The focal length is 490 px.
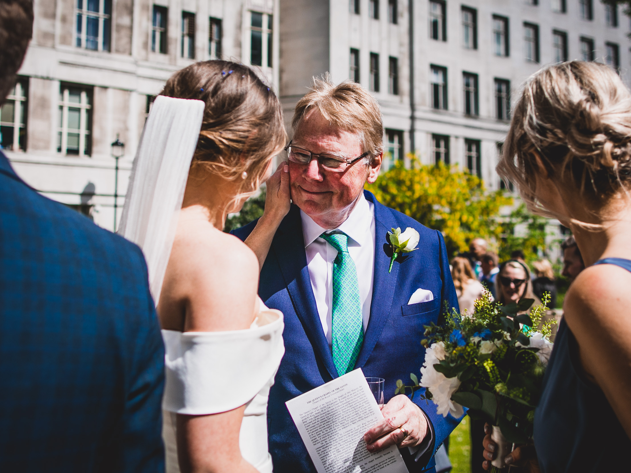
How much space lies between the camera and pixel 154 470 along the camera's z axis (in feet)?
3.65

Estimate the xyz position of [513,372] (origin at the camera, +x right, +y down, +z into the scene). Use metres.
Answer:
(0.76, 0.52, 1.84)

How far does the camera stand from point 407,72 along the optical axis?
79.0ft

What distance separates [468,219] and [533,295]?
31.8 ft

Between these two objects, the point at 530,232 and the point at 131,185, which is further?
the point at 530,232

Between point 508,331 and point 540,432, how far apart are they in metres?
0.42

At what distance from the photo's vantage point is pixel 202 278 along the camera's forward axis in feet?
4.60

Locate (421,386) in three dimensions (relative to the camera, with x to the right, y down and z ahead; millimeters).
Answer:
(450, 635, 2055)

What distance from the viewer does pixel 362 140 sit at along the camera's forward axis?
2.76 m

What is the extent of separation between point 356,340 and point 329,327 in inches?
6.0

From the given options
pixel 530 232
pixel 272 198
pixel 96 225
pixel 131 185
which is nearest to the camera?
pixel 96 225

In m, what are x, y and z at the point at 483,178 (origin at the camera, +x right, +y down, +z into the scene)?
(8.81, -3.04, 25.35)

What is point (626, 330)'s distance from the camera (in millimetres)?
1214

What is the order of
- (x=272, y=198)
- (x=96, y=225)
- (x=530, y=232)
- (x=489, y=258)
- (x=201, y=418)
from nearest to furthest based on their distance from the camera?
1. (x=96, y=225)
2. (x=201, y=418)
3. (x=272, y=198)
4. (x=489, y=258)
5. (x=530, y=232)

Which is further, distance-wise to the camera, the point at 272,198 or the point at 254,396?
the point at 272,198

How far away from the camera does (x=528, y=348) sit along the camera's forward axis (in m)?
1.84

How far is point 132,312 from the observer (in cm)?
104

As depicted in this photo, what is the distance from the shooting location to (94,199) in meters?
17.6

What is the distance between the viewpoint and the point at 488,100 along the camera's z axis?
26017 mm

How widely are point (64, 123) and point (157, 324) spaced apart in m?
19.2

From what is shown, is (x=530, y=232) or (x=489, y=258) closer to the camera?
(x=489, y=258)

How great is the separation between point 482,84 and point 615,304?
27.3 metres

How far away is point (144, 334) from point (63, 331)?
6.7 inches
